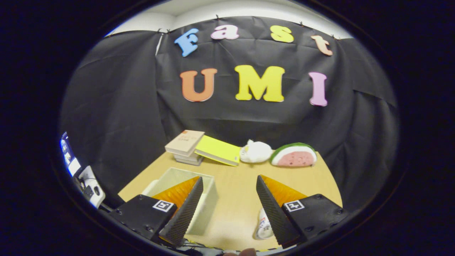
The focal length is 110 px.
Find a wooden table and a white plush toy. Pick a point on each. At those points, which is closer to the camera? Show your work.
Wooden table: pixel (235, 198), depth: about 40.1 cm
White plush toy: pixel (255, 151), depth: about 60.5 cm
Comparison: 40.1 < 60.5
Answer: wooden table
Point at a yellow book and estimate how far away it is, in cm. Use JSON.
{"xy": [218, 150], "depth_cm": 62.9}
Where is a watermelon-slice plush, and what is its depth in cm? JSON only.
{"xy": [294, 155], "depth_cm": 55.5}
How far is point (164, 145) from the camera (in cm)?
101.8
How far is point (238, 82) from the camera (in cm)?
70.4
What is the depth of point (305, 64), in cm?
51.9
